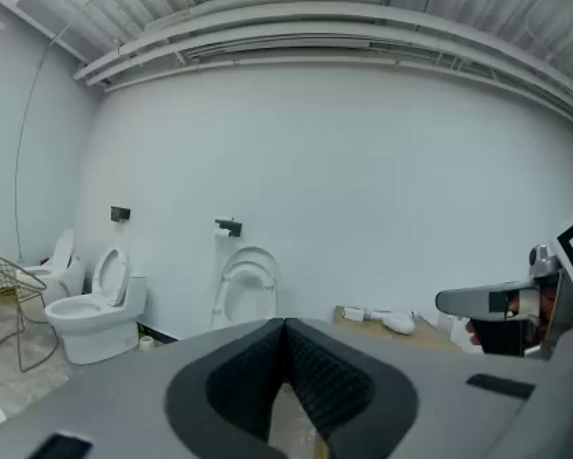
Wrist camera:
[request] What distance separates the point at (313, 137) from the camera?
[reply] Its depth is about 140.6 centimeters.
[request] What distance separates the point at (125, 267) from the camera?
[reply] Its depth is about 123.4 centimeters.
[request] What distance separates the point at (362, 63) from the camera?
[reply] Its depth is about 137.1 centimeters.
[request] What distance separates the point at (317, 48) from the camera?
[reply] Its depth is about 136.4 centimeters.
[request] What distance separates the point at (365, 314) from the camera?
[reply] Its depth is about 112.9 centimeters.
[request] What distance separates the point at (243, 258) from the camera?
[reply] Its depth is about 122.5 centimeters.
